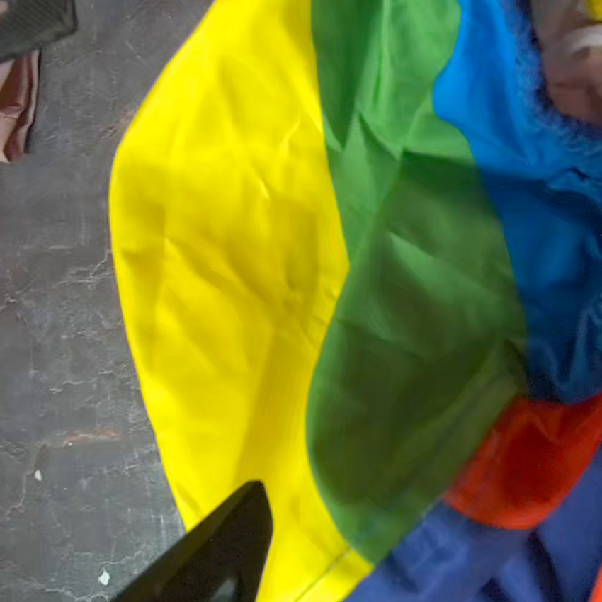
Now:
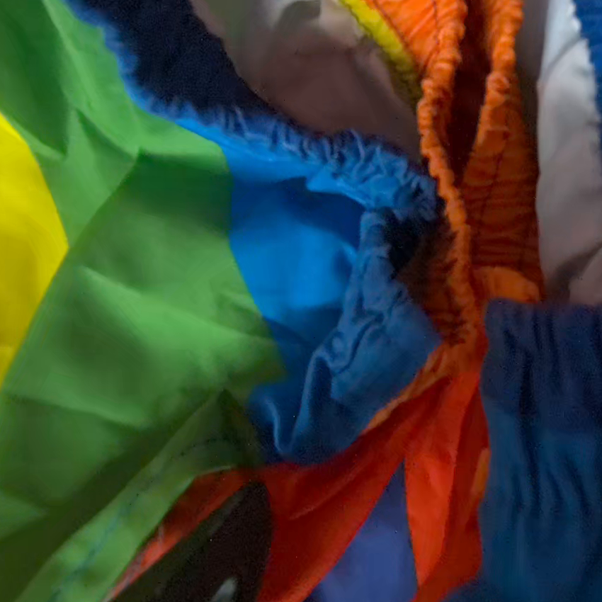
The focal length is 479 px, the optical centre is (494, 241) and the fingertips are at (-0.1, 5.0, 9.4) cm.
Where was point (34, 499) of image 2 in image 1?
[366, 401]
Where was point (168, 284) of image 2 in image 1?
[451, 251]
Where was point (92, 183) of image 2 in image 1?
[363, 171]
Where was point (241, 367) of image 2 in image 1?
[497, 323]
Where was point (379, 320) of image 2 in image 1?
out of view
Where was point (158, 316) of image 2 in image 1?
[441, 276]
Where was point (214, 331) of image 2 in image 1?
[480, 291]
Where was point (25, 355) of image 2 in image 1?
[350, 293]
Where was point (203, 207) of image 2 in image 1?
[477, 198]
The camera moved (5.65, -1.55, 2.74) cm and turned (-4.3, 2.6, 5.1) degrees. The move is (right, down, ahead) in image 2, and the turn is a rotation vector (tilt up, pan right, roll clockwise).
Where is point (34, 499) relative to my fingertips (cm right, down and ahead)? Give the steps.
Match in image 1: (366, 401)
Lens distortion: small
Corrected for the turn = (366, 401) rotated by (4.3, -2.6, -5.1) degrees = (359, 375)
Shift in x = 359 − 34 = 325 px
Pixels from centre = 359 − 494 = -135 px
Depth = (focal length × move right − pixels from centre × move ahead) ÷ shift = (479 × 5.65 − (-135) × 2.74) ÷ 325 = (2706.35 − (-369.9)) ÷ 325 = 3076.25 ÷ 325 = 9.5 cm
Right of the camera ≈ -9.1 cm
Down from the camera ≈ 4.8 cm
From the fingertips = (right, down, depth) − fingertips = (-9.1, 4.8, 9.5) − (-0.1, 5.0, 9.4) = (-9.0, -0.2, 0.1) cm
Would closing now pinch that exact spot? no
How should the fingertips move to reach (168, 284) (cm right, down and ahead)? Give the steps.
Match in image 1: (451, 251)
Lens distortion: small
Corrected for the turn = (451, 251) rotated by (4.3, -2.6, -5.1) degrees = (428, 220)
Shift in x = 428 − 168 = 260 px
Pixels from centre = 428 − 494 = -66 px
Depth = (focal length × move right − pixels from centre × move ahead) ÷ shift = (479 × 5.65 − (-66) × 2.74) ÷ 260 = (2706.35 − (-180.84)) ÷ 260 = 2887.19 ÷ 260 = 11.1 cm
Right of the camera = (x − centre x) × depth ÷ focal length = (168 − 494) × 11.1 ÷ 479 = -7.6 cm
Down from the camera = (y − centre y) × depth ÷ focal length = (284 − 241) × 11.1 ÷ 479 = 1.0 cm
From the fingertips = (right, down, depth) − fingertips = (-7.6, 1.0, 11.1) − (-0.1, 5.0, 9.4) = (-7.5, -4.0, 1.7) cm
Would closing now pinch that exact spot? no
